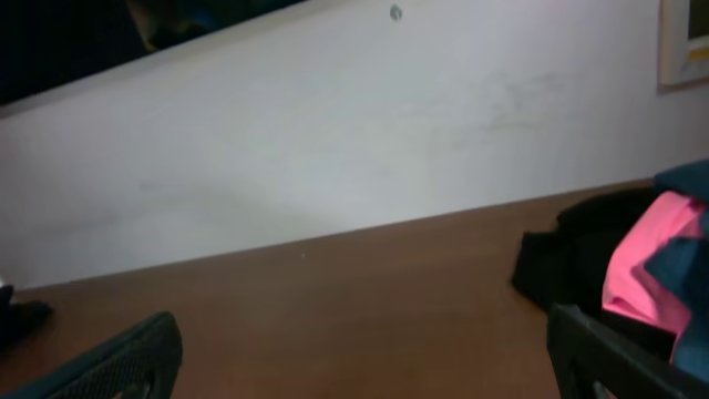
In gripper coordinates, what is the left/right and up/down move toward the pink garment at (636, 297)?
230 millimetres right and 122 millimetres down
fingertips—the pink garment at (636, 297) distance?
around 305 millimetres
